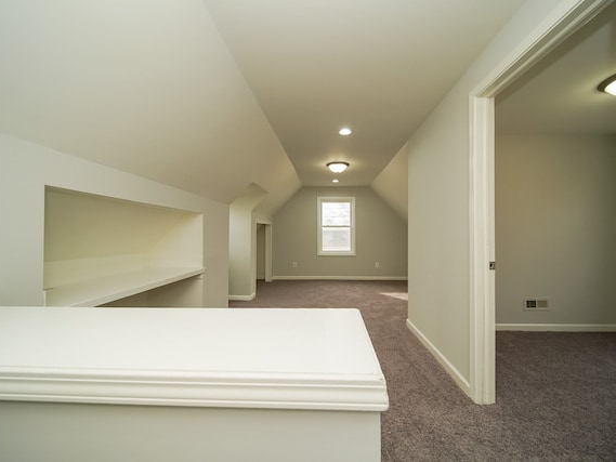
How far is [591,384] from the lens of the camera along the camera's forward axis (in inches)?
68.9

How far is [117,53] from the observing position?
3.65 feet

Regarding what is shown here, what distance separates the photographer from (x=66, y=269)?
1.92m

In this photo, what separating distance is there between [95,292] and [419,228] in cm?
267

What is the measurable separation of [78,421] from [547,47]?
2024 millimetres

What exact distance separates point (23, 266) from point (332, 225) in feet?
19.3

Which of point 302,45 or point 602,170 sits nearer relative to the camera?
point 302,45

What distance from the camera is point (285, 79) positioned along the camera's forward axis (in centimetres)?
186

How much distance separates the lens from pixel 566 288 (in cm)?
278

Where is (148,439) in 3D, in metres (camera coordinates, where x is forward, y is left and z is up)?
(0.51, 0.29, -0.39)

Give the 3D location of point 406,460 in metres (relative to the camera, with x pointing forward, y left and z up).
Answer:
(1.23, -0.47, -1.08)

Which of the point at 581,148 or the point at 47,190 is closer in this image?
the point at 47,190

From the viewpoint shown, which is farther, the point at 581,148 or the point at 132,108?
the point at 581,148

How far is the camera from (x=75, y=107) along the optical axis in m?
1.17

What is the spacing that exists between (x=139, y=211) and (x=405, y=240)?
5691 mm

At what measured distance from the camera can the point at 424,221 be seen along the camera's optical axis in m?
2.54

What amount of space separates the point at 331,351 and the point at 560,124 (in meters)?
3.45

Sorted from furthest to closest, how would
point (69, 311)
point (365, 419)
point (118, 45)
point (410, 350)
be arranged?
1. point (410, 350)
2. point (118, 45)
3. point (69, 311)
4. point (365, 419)

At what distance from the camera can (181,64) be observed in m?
1.39

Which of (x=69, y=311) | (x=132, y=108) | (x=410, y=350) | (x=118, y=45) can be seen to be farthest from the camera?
(x=410, y=350)

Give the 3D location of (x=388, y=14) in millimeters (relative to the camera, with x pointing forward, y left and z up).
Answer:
(1262, -394, 1050)

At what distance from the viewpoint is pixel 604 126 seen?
2510 mm

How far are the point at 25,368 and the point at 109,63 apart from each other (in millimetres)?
1157
